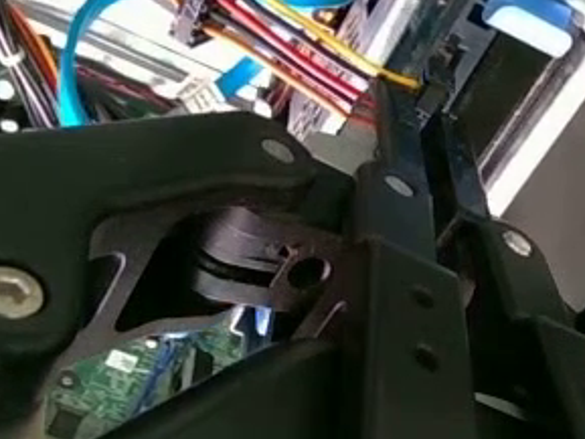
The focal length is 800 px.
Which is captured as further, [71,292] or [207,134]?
[207,134]

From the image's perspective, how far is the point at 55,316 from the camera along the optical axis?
7.2 cm

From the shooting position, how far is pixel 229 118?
0.114 meters

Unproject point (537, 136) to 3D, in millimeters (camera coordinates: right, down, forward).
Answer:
(52, -18, 166)

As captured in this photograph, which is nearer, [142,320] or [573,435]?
[573,435]

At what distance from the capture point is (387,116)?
5.58 inches

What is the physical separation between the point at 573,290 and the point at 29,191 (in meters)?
0.196

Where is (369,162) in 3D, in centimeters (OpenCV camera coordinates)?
(1.2, -0.9, 12.7)

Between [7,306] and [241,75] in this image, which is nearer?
[7,306]

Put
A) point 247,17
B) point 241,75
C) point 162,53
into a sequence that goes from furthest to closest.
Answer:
point 162,53 > point 241,75 > point 247,17

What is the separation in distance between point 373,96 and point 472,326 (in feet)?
0.185

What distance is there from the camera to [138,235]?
0.094m

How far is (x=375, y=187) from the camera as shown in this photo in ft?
0.389

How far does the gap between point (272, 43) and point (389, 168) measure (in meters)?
0.047

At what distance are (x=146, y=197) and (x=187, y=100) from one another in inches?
8.91

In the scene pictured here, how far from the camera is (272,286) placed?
115 mm

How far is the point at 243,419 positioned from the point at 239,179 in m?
0.036

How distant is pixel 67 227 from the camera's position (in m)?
0.082

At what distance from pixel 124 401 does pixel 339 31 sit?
0.858ft

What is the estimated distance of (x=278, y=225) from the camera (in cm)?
11.3

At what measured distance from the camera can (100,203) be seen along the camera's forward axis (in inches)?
3.41

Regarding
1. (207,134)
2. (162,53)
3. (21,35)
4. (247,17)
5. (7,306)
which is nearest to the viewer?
(7,306)

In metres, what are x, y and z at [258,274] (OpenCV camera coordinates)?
(-0.005, 0.008, 0.115)
